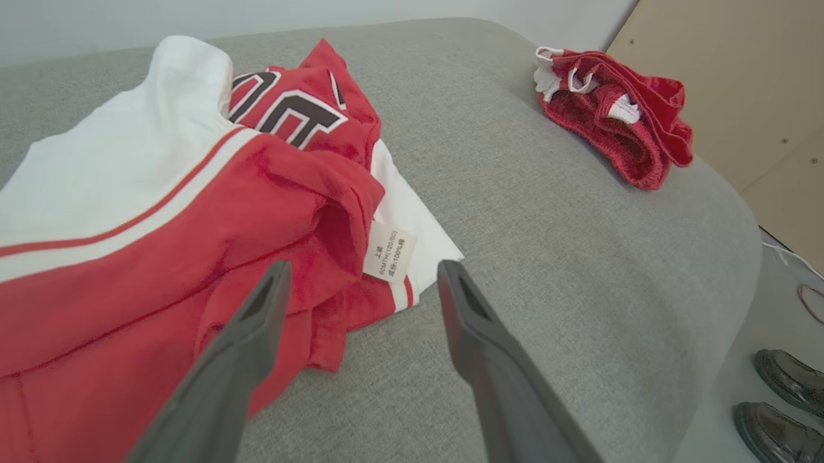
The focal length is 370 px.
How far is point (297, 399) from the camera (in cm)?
15.3
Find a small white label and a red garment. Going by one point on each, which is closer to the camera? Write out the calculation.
Small white label: at (390, 240), depth ≈ 16.9 cm
Red garment: at (642, 136), depth ≈ 29.5 cm
Compare the depths: 16.9 < 29.5
Closer to the camera: small white label
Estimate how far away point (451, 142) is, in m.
0.284
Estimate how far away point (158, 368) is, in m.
0.124
